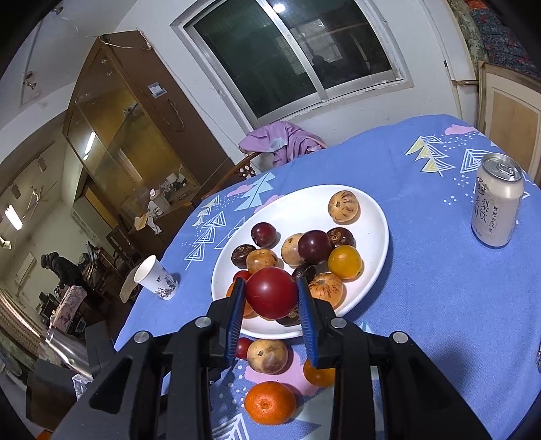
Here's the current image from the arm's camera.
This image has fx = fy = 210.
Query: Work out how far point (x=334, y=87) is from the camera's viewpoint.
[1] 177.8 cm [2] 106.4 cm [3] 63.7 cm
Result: 2
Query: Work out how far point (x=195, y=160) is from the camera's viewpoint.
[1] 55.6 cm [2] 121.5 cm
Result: 2
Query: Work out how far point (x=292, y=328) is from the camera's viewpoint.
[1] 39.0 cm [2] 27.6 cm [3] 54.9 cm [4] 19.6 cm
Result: 4
